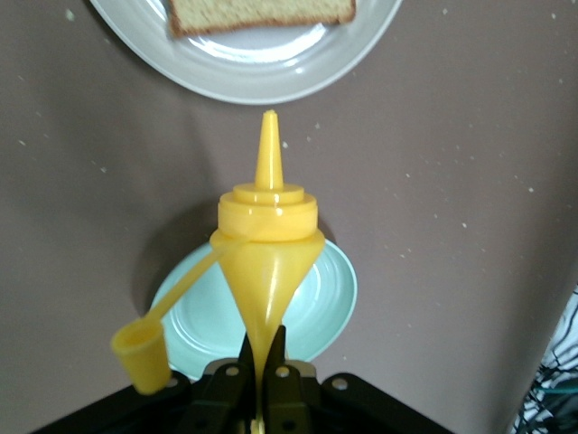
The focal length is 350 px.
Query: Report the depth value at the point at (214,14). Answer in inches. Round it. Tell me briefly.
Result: In camera coordinates, the point at (214,14) has a depth of 8 in.
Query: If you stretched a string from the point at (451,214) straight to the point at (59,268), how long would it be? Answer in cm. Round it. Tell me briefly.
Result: distance from the point at (451,214) to the point at (59,268) is roughly 37 cm
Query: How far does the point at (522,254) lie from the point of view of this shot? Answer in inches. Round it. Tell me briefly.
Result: The camera sees the point at (522,254) at a depth of 18 in.
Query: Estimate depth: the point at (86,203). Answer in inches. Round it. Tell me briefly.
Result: The camera is separated from the point at (86,203) by 10 in.
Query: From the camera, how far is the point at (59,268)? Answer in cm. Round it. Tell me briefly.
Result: The camera is separated from the point at (59,268) by 27 cm.
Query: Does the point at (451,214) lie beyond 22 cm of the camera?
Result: Yep.
